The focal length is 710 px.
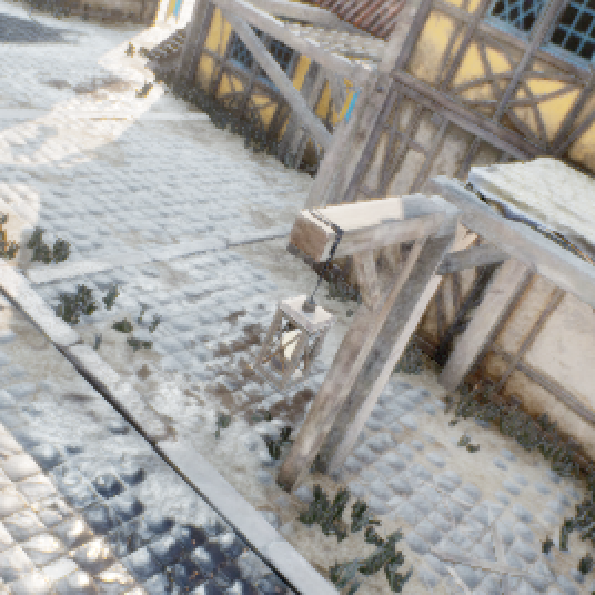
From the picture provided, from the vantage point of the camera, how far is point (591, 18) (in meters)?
7.56

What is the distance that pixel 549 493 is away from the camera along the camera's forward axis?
26.1ft

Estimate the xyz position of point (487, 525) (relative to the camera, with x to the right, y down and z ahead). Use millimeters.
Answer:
(1916, 2289, 7132)

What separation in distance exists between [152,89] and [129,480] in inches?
424

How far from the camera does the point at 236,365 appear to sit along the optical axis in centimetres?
788

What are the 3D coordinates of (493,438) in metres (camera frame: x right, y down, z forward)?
(2.36, 1.69, 8.48)

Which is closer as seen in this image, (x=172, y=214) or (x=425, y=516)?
(x=425, y=516)

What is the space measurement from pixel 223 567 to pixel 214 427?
1.58 metres

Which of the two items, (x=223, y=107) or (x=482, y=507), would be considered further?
(x=223, y=107)

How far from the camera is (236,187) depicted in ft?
39.7

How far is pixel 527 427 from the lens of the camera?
341 inches

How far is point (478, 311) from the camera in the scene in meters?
8.56

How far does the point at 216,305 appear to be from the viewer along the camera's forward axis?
876 centimetres

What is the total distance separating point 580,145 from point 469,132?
1.34 meters

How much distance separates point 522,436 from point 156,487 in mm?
4678

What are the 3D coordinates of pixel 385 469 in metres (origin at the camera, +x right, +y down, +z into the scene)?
(0.91, 1.76, 7.29)

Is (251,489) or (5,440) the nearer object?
(5,440)

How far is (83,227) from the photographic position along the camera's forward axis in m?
9.17

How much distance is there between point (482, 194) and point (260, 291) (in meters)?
4.39

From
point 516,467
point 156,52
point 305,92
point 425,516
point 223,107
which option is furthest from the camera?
point 156,52

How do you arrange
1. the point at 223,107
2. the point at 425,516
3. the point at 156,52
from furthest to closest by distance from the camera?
the point at 156,52
the point at 223,107
the point at 425,516

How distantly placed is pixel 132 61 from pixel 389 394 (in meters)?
11.1

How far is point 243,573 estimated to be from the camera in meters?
5.61
